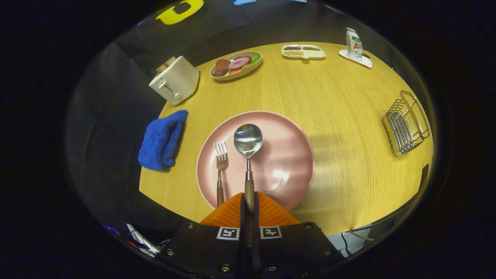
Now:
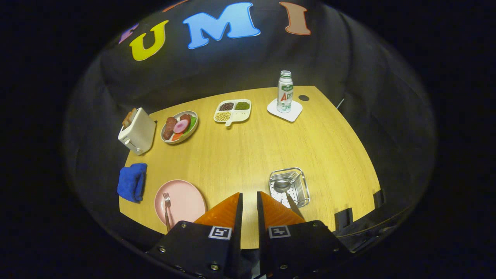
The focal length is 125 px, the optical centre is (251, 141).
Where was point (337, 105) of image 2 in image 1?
hidden
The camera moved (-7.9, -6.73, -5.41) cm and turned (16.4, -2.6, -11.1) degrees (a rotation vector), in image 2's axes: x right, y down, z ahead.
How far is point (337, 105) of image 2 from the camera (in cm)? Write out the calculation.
Same point in image 1: hidden, so can't triangulate
Depth by eye ≈ 80.8 cm
